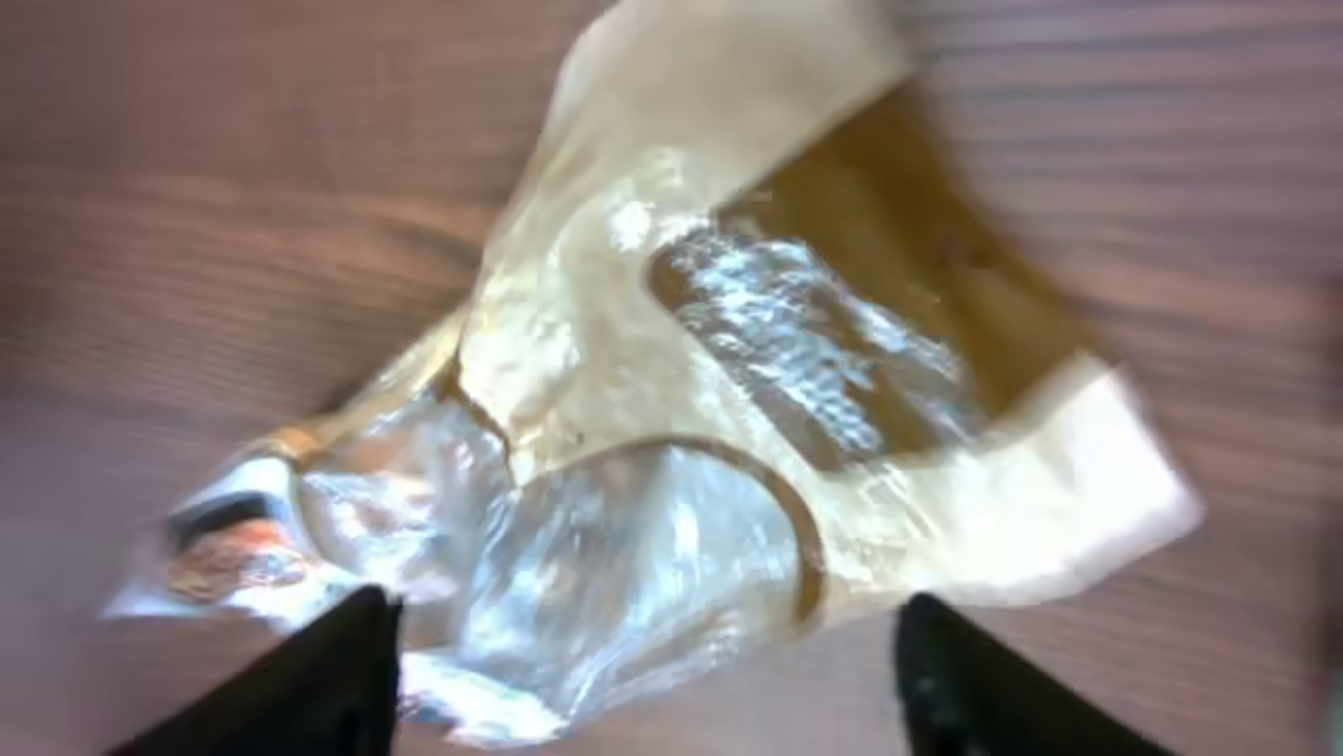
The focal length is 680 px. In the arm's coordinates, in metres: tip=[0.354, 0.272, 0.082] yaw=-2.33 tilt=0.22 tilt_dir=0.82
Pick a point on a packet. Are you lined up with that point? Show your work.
Packet: at (762, 412)
Going straight down, the gripper lands at: (741, 382)
Gap right in the image ≈ 0.005 m
Gap up in the image ≈ -0.007 m
Image right, in the arm's axes = (cos(yaw), sin(yaw)) = (cos(-2.33), sin(-2.33)) = (-0.688, -0.725)
Image up, in the arm's axes = (-sin(yaw), cos(yaw)) = (0.725, -0.688)
Move = gap right × image right + gap up × image up = 0.005 × (-0.688, -0.725) + (-0.007) × (0.725, -0.688) = (-0.009, 0.001) m
Target = tip + move = (0.354, 0.272) + (-0.009, 0.001) = (0.345, 0.273) m
Length of the move = √((-0.009)² + 0.001²) = 0.009 m
Lined up (within 0.02 m)? 0.009 < 0.02, so yes
